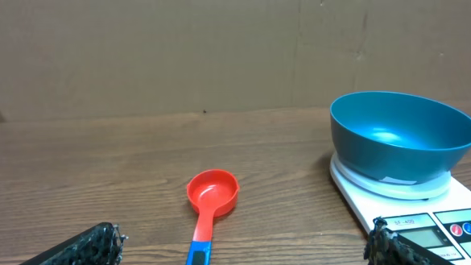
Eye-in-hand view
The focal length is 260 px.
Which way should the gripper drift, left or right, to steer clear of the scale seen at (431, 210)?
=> left
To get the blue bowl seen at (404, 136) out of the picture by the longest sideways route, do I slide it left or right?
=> left
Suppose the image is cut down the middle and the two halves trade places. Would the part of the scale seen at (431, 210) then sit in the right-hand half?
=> no
